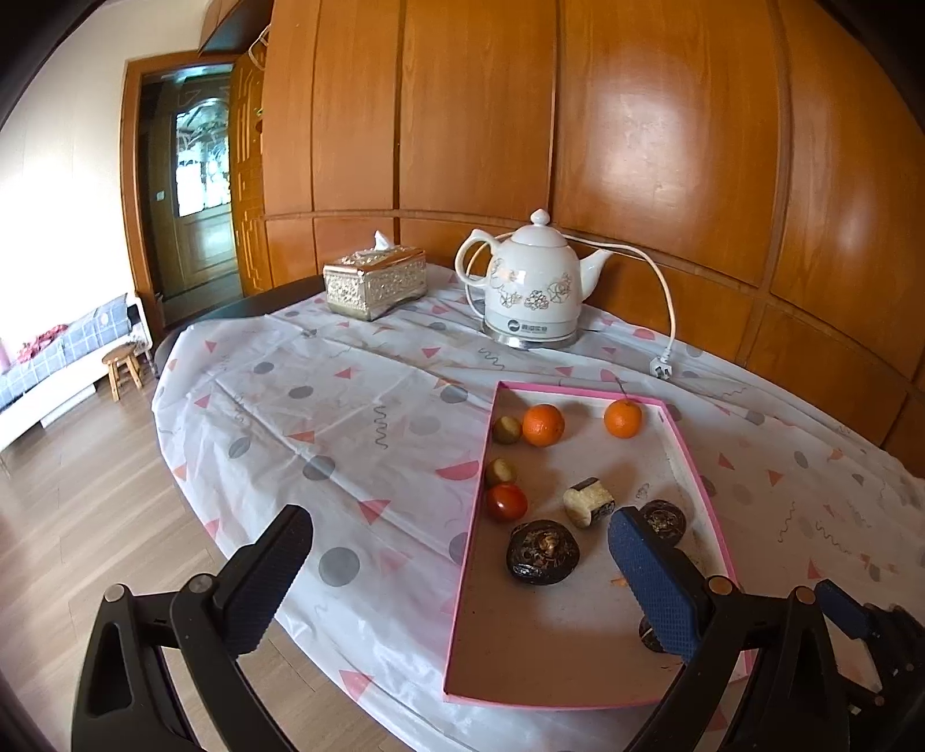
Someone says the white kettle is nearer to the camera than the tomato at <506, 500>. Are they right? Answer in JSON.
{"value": "no"}
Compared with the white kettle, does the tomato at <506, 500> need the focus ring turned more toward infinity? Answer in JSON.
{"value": "no"}
